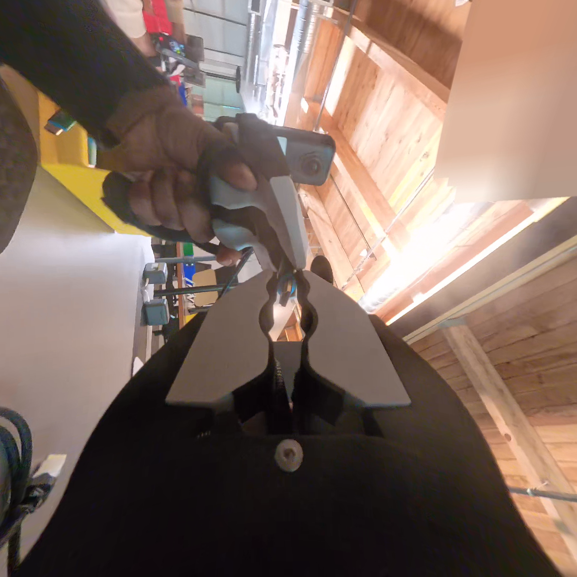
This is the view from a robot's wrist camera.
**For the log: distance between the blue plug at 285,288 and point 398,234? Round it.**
330cm.

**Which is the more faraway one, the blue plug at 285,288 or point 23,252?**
Point 23,252.

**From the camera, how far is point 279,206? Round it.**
14cm.

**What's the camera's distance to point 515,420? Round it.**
207cm.

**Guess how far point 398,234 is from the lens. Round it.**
305cm.

